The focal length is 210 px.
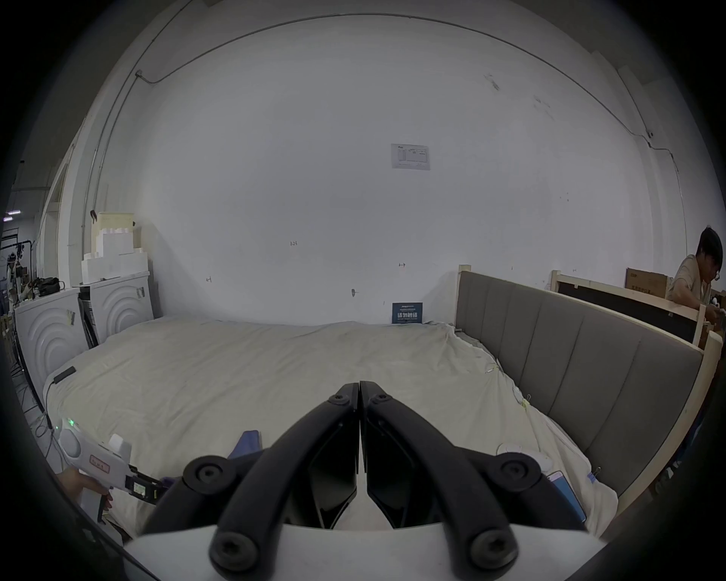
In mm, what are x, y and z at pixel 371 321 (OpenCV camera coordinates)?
(49, 177, 1250)

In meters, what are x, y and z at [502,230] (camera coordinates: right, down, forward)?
(0.880, -0.385, 1.141)

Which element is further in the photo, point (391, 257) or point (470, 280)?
point (391, 257)

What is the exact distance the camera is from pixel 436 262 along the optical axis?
1187mm

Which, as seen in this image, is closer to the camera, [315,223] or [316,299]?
[315,223]

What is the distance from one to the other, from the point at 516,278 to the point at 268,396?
1.504m

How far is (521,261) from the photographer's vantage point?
1175 millimetres

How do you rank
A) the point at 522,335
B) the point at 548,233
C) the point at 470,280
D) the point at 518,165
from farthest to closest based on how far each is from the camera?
the point at 548,233 > the point at 518,165 > the point at 470,280 > the point at 522,335

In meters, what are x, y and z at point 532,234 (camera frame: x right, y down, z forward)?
(1.154, -0.387, 1.138)

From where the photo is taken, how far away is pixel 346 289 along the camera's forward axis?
1.218 m

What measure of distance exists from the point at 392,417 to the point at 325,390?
587 millimetres

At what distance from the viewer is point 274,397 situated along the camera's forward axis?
1.767 ft

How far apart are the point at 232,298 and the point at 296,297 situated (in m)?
0.452

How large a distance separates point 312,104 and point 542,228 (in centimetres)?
175.4

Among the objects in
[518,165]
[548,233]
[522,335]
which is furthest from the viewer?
[548,233]

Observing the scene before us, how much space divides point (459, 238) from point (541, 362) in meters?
0.890

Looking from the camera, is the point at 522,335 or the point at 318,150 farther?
the point at 318,150

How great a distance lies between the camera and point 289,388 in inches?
23.22

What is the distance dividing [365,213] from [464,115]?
985mm

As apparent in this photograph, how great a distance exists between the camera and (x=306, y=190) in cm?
111.5

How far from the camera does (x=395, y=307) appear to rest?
4.048ft

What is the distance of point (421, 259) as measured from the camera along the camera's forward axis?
3.887 ft

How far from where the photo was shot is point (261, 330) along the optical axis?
41.50 inches
